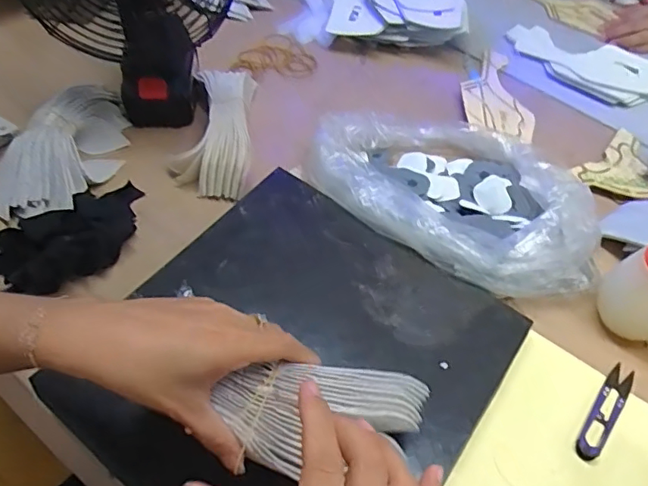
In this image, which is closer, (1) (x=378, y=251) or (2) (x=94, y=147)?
(1) (x=378, y=251)

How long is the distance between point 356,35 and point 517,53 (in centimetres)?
23.4

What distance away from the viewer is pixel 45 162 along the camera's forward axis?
544mm

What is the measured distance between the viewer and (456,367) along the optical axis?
45.7 cm

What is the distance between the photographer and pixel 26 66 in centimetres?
73.7

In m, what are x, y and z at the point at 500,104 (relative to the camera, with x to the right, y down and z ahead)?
(0.226, -0.178, 0.694)

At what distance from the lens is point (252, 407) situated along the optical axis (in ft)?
1.14

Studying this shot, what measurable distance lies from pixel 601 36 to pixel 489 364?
1.992 feet

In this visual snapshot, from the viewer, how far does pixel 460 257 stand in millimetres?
497

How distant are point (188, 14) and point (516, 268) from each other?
15.83 inches

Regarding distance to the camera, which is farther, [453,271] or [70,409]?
[453,271]

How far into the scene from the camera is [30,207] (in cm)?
53.6

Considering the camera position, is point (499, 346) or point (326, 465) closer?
point (326, 465)

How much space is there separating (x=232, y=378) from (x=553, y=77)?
63.5cm

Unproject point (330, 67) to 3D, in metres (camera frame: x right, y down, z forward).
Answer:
(0.009, -0.238, 0.742)

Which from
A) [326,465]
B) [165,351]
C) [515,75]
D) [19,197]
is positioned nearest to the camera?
[326,465]

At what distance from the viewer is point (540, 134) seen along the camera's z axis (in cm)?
69.4

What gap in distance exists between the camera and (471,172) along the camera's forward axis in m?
0.61

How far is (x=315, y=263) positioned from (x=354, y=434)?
0.26 m

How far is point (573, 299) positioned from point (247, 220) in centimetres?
32.2

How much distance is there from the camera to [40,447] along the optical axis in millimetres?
1095

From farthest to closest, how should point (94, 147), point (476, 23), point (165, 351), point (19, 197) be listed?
point (476, 23) → point (94, 147) → point (19, 197) → point (165, 351)

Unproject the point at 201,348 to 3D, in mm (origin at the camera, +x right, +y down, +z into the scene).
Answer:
(-70, 61, 315)
